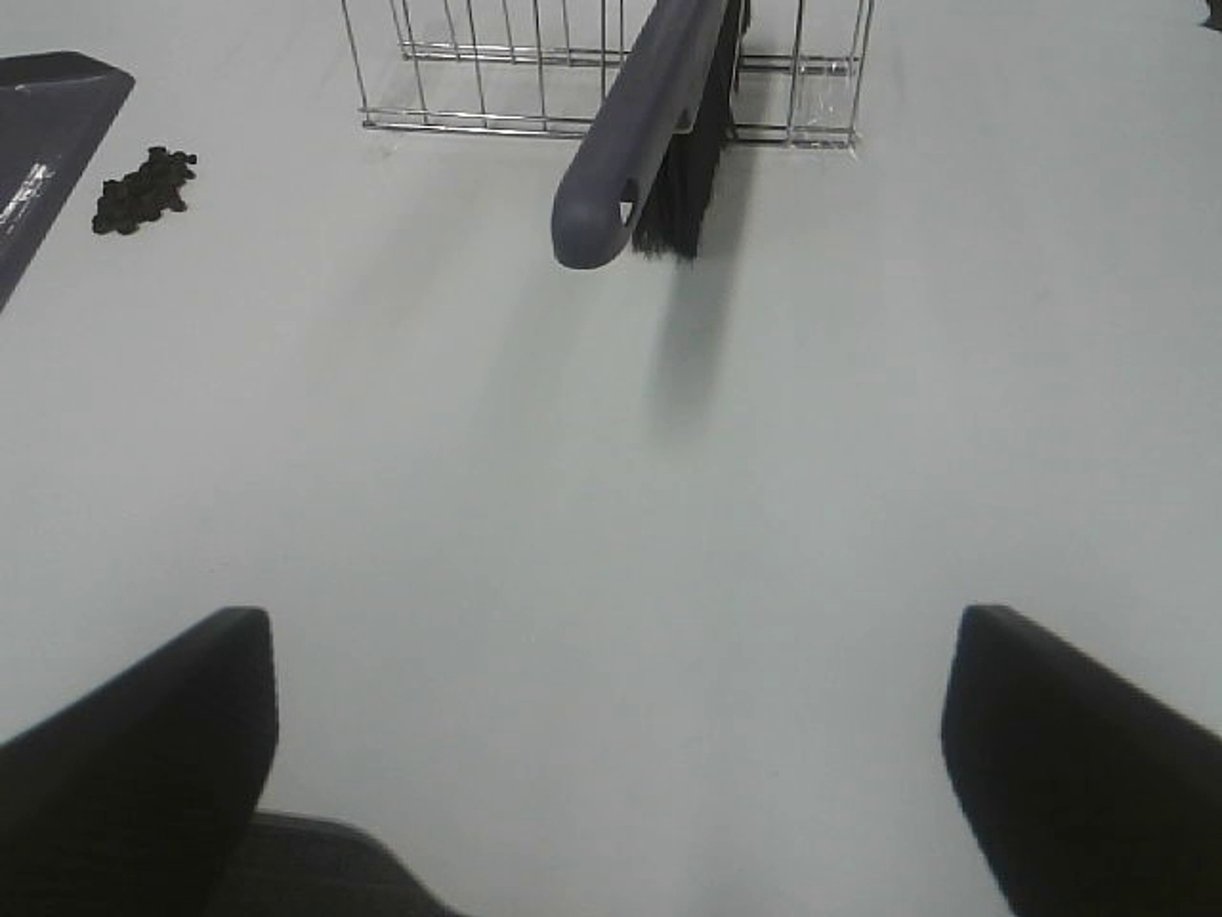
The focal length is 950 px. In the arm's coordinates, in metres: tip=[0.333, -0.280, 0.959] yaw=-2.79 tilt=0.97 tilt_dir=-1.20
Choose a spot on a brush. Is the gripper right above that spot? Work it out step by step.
Brush: at (650, 125)
Where the gripper would land: below the image
Offset right in the image: about 0.016 m
Offset up in the image: about 0.262 m
Image right, in the arm's axes = (cos(yaw), sin(yaw)) = (cos(-2.79), sin(-2.79)) = (-0.939, -0.344)
Image up, in the arm's axes = (-sin(yaw), cos(yaw)) = (0.344, -0.939)
Move = offset right * image right + offset up * image up = 0.016 * (-0.939, -0.344) + 0.262 * (0.344, -0.939) = (0.075, -0.252) m
Target = tip + move = (0.333, -0.280) + (0.075, -0.252) = (0.408, -0.532) m
Distance to move = sqrt(0.075^2 + (-0.252)^2) = 0.263 m
Lined up (within 0.02 m)? 0.263 >= 0.02, so no
